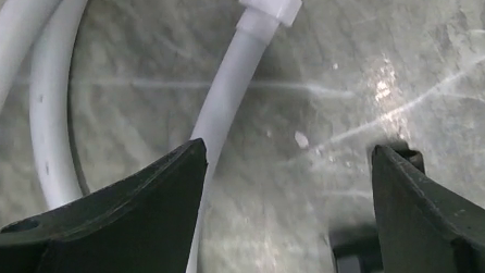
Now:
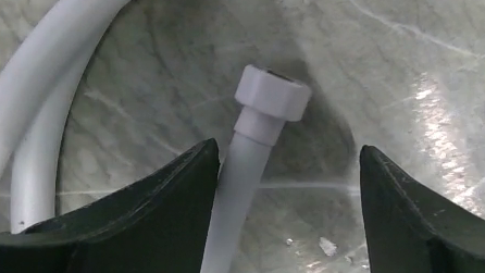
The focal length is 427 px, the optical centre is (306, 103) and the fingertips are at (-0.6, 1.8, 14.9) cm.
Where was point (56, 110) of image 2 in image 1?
[73, 7]
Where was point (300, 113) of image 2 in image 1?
[292, 19]
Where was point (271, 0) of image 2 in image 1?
out of view
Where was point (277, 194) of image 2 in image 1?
[262, 92]
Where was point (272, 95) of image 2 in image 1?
out of view
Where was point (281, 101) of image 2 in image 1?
[279, 6]
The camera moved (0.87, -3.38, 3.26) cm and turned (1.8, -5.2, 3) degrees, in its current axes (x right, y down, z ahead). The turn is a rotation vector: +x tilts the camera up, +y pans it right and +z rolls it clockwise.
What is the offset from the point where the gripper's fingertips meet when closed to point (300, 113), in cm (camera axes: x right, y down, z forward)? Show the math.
In image 1: (292, 19)
Lens distortion: small
Without the rotation = (292, 19) rotated by (-1.8, 5.2, -3) degrees = (327, 33)
Disparity in y = 33 - 113 = -80 px
Pixels from centre = 33 - 103 = -70 px
Depth = (focal length × move down - pixels from centre × move ahead) / disparity = (427 × (-3.38) - (-70) × 3.26) / (-80) = (-1443.26 - (-228.2)) / (-80) = -1215.06 / (-80) = 15.2 cm
Right of the camera = (x - centre x) × depth / focal length = (300 - 306) × 15.2 / 427 = -0.2 cm
Down from the camera = (y - centre y) × depth / focal length = (113 - 103) × 15.2 / 427 = 0.4 cm
Offset = (right, down, depth) - fingertips = (-0.2, 0.4, 15.2) - (-0.6, 1.8, 14.9) = (0.4, -1.4, 0.3) cm
Would closing now pinch that exact spot? maybe
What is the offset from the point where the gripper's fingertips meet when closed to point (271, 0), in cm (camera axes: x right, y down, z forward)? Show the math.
In image 1: out of view, so can't triangulate
Estimated depth ≈ 15.6 cm
Right of the camera = (x - centre x) × depth / focal length = (271 - 306) × 15.6 / 427 = -1.3 cm
Down from the camera = (y - centre y) × depth / focal length = (0 - 103) × 15.6 / 427 = -3.8 cm
Offset = (right, down, depth) - fingertips = (-1.3, -3.8, 15.6) - (-0.6, 1.8, 14.9) = (-0.7, -5.6, 0.7) cm
Would closing now pinch that exact spot? no
